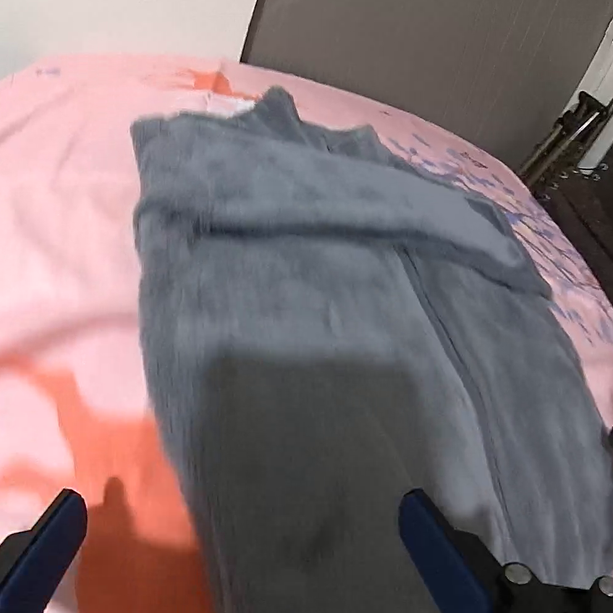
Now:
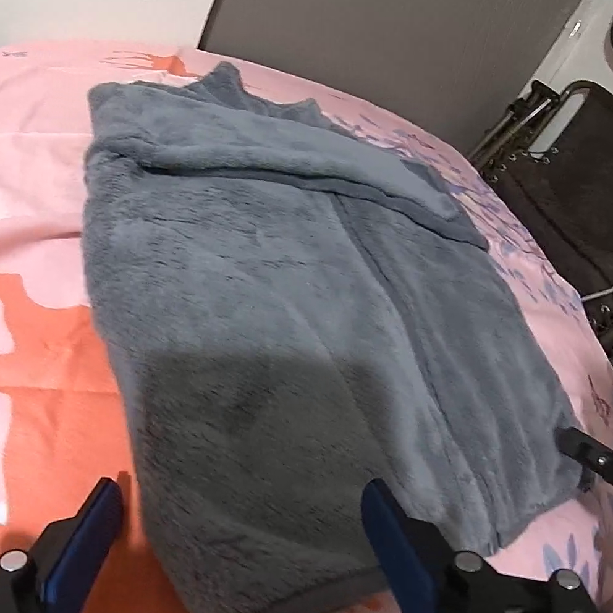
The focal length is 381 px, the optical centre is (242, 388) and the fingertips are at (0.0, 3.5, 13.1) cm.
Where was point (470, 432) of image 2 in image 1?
[529, 532]
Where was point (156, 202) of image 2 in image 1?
[219, 281]
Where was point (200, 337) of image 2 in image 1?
[272, 456]
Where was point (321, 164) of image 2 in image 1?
[391, 219]
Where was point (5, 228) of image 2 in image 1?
[52, 316]
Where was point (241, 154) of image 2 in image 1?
[309, 214]
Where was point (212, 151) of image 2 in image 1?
[276, 210]
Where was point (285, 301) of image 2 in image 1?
[358, 403]
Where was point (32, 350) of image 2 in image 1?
[93, 464]
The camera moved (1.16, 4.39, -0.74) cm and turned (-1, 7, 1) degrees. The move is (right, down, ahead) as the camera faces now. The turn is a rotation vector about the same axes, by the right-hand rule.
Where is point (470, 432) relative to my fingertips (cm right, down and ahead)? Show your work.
In image 1: (529, 532)
Lens distortion: too large to triangulate
Depth ~ 17.4 cm
Right of the camera ~ 12.0 cm
Down from the camera ~ 2.3 cm
From the fingertips = (right, down, depth) - fingertips = (12.0, 2.3, 17.4) - (0.0, 3.5, 13.1) = (12.0, -1.2, 4.3) cm
Between the fingers? no
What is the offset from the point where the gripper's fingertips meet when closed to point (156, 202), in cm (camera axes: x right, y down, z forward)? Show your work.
In image 1: (219, 281)
Lens distortion: too large to triangulate
Depth ~ 17.8 cm
Right of the camera ~ -4.5 cm
Down from the camera ~ -9.7 cm
From the fingertips = (right, down, depth) - fingertips = (-4.5, -9.7, 17.8) - (0.0, 3.5, 13.1) = (-4.5, -13.2, 4.7) cm
Between the fingers? no
